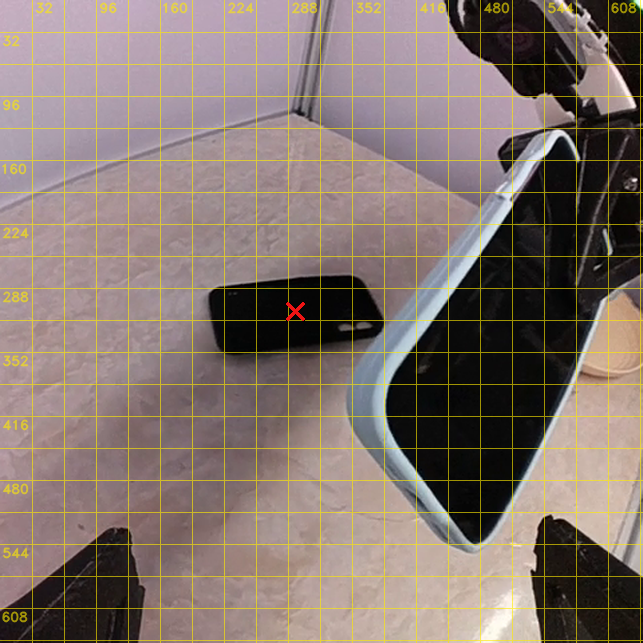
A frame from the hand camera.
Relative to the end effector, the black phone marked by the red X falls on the left.
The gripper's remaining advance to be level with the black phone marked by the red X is 12.8 in.
